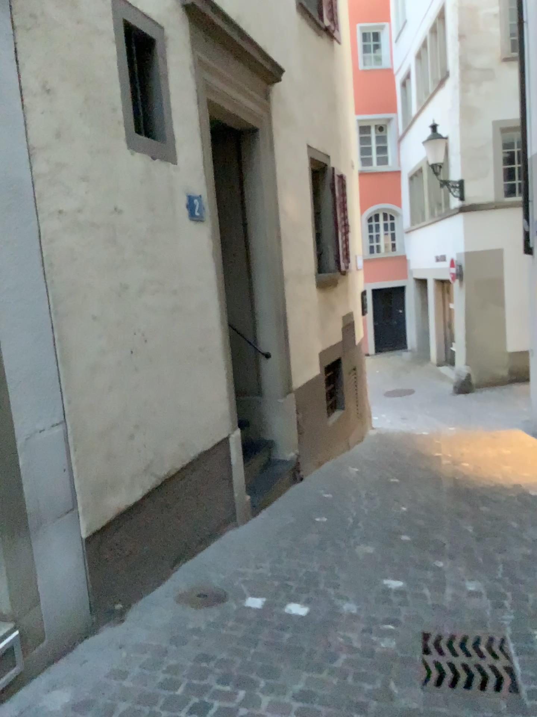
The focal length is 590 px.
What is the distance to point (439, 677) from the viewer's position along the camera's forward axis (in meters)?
2.38

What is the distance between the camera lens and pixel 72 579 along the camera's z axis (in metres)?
2.56

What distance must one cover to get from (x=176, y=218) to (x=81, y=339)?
1.19 m

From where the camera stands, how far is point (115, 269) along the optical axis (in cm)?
294

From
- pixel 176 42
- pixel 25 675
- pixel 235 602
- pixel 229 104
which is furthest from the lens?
pixel 229 104

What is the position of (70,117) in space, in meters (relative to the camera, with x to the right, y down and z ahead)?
(-0.89, -1.05, 2.68)

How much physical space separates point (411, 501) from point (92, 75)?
3795 millimetres

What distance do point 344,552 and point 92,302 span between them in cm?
222

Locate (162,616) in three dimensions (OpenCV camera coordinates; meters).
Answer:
(-0.51, 1.29, 2.88)

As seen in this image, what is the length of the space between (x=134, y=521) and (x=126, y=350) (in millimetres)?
877

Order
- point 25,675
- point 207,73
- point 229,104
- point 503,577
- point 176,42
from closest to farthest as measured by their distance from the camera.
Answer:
point 25,675 → point 503,577 → point 176,42 → point 207,73 → point 229,104

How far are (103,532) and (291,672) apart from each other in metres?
1.05

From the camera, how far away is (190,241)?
3693 mm

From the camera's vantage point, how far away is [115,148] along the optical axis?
302 centimetres

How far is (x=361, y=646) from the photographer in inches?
103

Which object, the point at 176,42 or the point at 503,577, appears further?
the point at 176,42

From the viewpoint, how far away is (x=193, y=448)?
3631 millimetres

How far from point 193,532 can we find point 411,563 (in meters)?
1.33

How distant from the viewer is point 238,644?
2629 millimetres

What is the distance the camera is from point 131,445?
3.02 meters

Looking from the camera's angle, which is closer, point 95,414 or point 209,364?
point 95,414

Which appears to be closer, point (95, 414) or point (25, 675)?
point (25, 675)

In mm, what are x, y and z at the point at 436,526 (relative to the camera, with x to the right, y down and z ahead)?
(1202, 1250, 4215)
